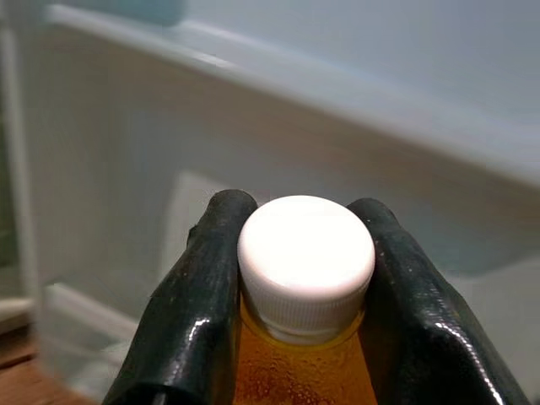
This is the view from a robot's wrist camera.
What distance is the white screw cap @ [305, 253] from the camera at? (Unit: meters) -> ~0.067 meters
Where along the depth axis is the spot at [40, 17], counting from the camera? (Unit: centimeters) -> ~18.9 centimeters
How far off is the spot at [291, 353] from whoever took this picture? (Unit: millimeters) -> ~74 millimeters
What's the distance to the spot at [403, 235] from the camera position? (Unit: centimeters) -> ~7.4 centimeters
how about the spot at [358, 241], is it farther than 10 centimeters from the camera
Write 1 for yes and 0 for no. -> 0
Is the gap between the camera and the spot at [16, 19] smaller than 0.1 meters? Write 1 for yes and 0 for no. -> 0
